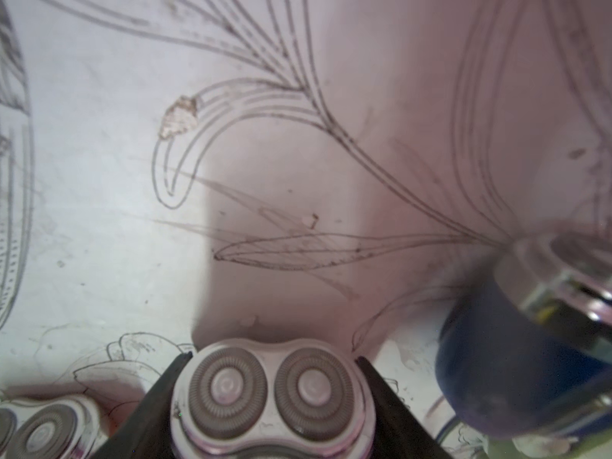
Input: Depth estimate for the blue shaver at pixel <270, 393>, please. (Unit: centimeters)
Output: 6.4 cm
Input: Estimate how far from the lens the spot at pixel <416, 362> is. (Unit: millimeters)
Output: 124 mm
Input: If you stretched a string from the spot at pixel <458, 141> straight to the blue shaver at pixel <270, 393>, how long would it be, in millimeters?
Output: 75 mm
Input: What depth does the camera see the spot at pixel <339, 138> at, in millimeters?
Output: 64 mm
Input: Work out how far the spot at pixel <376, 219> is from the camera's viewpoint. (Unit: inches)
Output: 3.1 in
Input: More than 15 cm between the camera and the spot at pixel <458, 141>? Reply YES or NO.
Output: NO
